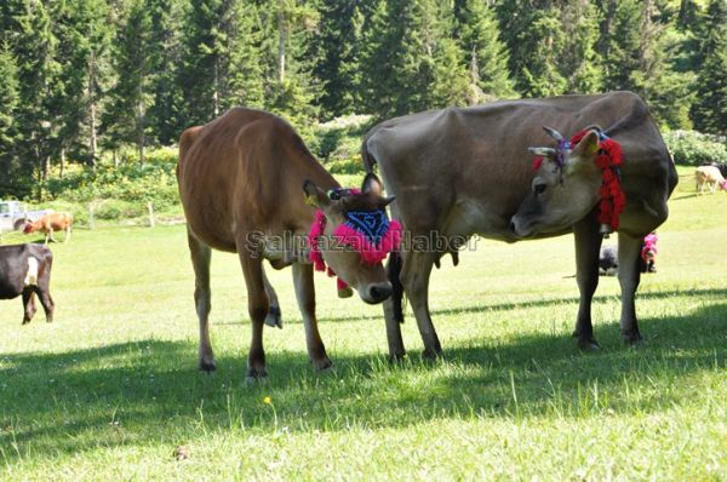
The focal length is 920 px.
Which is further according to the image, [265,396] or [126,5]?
[126,5]

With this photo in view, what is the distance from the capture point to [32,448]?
5371 millimetres

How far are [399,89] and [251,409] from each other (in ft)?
227

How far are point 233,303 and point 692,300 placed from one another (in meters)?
12.0

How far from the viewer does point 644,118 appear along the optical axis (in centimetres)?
838

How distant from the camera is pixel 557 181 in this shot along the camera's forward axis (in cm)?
797

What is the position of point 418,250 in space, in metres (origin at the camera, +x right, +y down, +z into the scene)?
(0.51, 0.08, 8.49)

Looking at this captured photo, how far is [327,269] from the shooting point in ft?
24.7

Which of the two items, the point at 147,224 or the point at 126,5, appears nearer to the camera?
the point at 147,224

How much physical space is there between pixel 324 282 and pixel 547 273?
706 centimetres

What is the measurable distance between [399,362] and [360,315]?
26.5 ft

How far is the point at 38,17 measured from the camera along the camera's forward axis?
2457 inches

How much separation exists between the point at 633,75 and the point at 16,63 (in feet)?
161

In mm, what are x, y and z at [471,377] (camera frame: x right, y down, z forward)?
(731, 919, 6219)

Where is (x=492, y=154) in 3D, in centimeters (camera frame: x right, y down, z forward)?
(121, -81, 865)

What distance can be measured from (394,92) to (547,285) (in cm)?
5570

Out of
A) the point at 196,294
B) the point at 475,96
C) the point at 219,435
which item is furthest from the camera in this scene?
the point at 475,96

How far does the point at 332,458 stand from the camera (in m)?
4.05

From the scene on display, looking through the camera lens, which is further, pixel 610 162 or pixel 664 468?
pixel 610 162

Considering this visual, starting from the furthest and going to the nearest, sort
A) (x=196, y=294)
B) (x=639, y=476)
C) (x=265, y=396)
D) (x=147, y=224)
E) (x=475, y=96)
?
1. (x=475, y=96)
2. (x=147, y=224)
3. (x=196, y=294)
4. (x=265, y=396)
5. (x=639, y=476)

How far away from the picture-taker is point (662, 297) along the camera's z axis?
1283 centimetres

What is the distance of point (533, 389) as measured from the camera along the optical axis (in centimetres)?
550

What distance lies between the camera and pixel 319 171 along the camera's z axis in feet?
25.7
